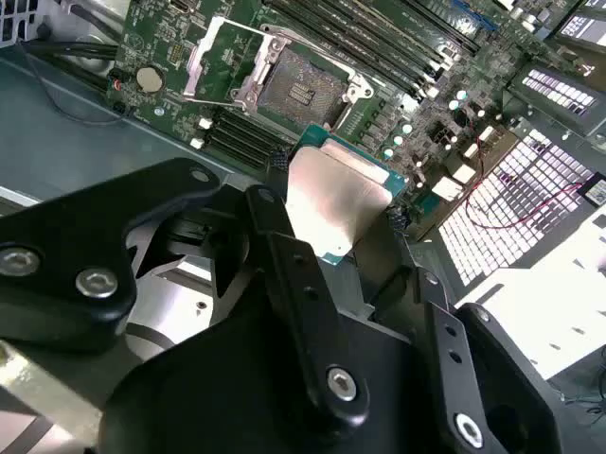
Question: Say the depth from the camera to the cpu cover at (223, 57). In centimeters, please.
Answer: 29.6 centimeters, roughly.

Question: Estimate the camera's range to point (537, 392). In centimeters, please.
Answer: Depth: 8.7 centimeters.

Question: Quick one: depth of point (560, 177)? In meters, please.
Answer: 0.246 meters from the camera.

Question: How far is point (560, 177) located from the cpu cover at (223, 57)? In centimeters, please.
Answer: 25.8 centimeters or so.

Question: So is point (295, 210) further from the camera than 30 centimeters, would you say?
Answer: No

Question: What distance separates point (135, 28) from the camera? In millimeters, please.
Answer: 285 millimeters.

